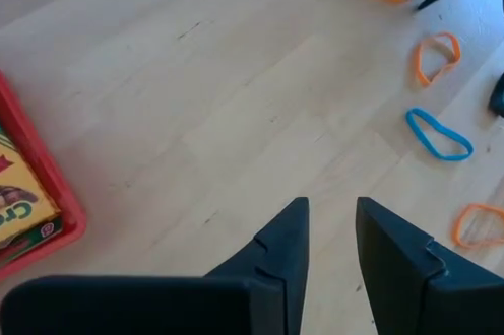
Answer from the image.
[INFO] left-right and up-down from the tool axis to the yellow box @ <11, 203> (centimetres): 18.0 left; 3.7 down
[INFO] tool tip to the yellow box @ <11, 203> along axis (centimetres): 7.3
